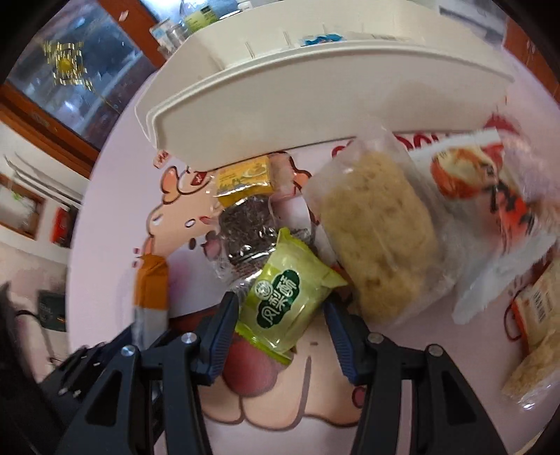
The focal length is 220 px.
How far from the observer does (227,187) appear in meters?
0.147

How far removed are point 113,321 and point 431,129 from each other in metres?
0.375

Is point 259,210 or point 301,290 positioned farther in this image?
point 259,210

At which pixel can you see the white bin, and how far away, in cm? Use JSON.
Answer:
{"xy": [315, 94], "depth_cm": 10.8}

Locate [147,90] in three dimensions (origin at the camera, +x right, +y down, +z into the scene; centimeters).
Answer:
(-11.6, -13.1, 12.4)

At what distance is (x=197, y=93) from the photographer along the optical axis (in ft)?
0.313

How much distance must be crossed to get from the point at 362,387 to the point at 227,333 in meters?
0.092

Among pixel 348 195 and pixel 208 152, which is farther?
pixel 208 152

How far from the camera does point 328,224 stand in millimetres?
119

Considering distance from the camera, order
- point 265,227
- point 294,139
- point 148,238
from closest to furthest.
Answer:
point 265,227
point 294,139
point 148,238

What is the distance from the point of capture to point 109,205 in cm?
24.0

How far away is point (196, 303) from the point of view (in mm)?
152

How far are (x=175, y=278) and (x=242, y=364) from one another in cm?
8.9

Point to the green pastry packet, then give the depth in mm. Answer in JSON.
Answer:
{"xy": [285, 294], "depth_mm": 108}

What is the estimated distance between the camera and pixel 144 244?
0.618 feet

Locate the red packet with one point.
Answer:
[490,188]

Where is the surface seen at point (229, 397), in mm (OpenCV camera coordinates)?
(-38, 116, 124)

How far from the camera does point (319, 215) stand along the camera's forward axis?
5.13 inches

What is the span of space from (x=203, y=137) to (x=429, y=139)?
182mm

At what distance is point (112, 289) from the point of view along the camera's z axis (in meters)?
0.190
